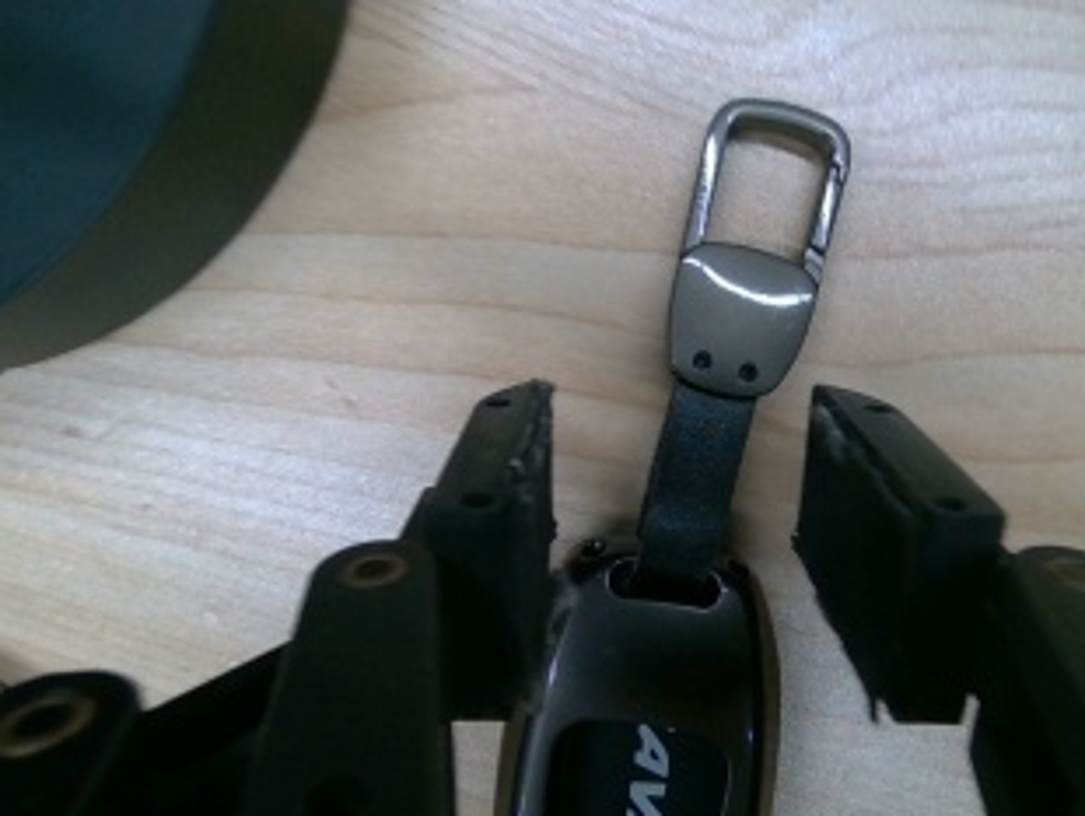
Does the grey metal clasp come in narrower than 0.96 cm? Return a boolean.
false
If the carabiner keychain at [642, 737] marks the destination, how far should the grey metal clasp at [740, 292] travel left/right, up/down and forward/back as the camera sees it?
1.2 cm to the left, 5.2 cm down, 0.5 cm back
